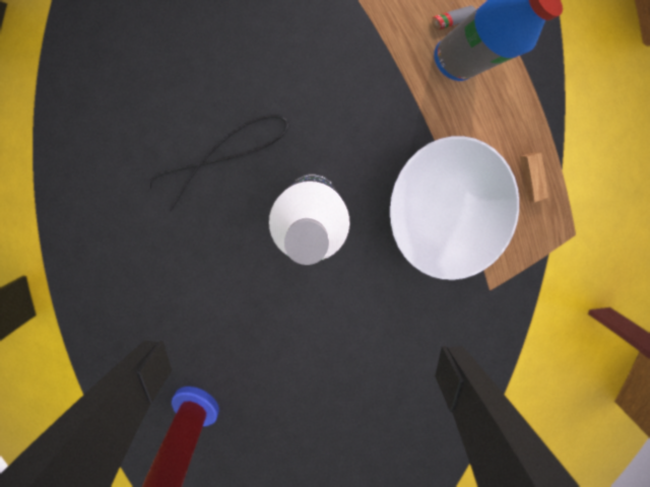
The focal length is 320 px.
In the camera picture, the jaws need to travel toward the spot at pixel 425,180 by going up.
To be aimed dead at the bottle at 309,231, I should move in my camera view up.
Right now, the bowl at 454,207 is 38.2 centimeters from the gripper tips.
